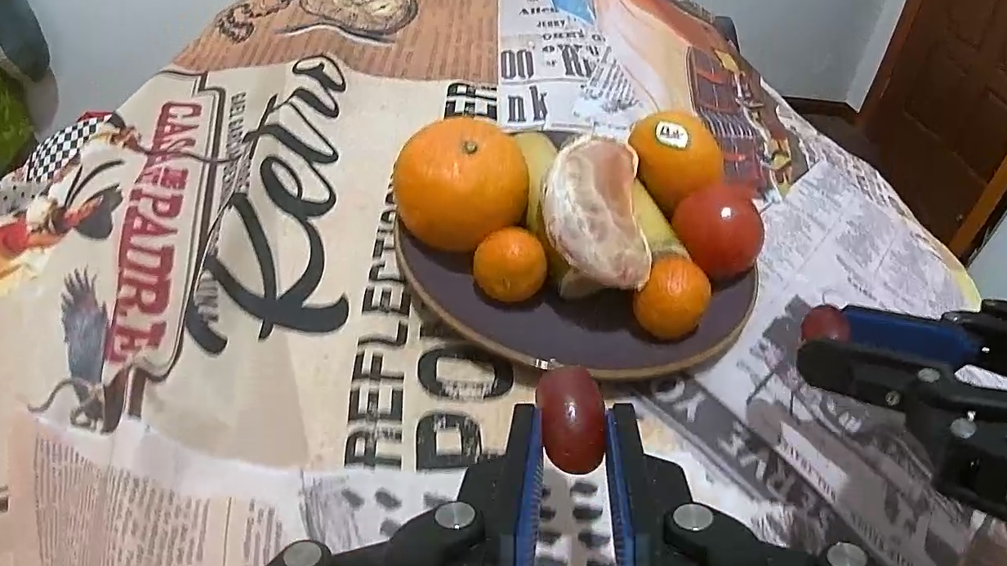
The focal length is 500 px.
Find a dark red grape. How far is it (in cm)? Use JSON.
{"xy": [572, 430], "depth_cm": 11.7}
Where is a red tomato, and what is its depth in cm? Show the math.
Location: (718, 229)
Opposite edges: (701, 187), (741, 274)
Apparent size = √((741 - 701)² + (274 - 187)²) = 96 px
True size ≈ 5.0 cm
Distance = focal length · true size / apparent size = 500 · 5.0 / 96 = 26.0 cm
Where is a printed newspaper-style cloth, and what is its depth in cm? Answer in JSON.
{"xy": [249, 337], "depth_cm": 20.0}
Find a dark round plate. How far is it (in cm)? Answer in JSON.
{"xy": [494, 322], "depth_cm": 21.8}
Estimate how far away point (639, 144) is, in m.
0.271
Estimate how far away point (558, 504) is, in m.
0.178
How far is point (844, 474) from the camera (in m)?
0.204
